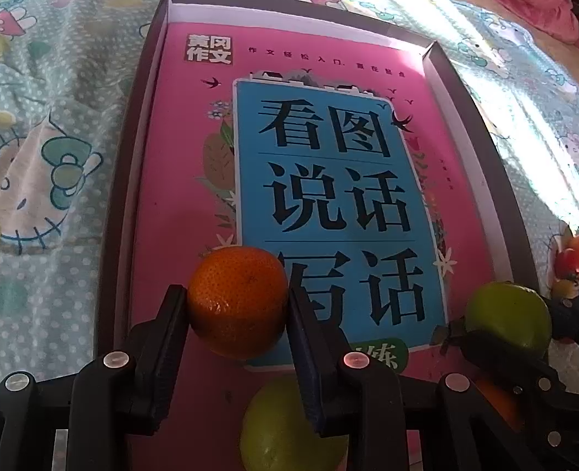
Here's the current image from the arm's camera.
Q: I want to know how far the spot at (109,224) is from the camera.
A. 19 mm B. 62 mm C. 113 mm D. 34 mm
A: C.
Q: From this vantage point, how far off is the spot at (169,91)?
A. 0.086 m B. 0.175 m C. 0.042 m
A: B.
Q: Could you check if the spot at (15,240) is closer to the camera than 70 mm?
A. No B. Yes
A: A.
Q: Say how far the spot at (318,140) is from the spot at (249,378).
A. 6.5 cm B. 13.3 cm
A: B.
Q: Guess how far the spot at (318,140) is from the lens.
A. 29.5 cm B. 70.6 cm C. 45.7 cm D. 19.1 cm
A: D.
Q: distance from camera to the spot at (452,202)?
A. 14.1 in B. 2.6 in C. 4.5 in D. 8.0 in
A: D.
